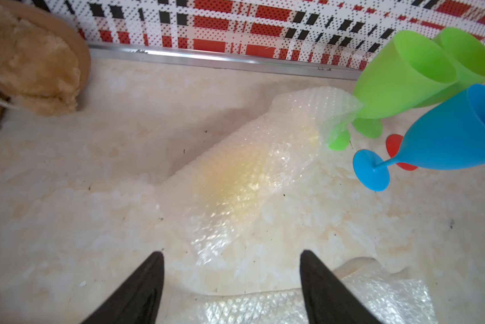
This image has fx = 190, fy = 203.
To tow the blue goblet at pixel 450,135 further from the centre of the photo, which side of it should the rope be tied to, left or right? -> right
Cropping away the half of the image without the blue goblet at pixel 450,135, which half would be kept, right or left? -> right
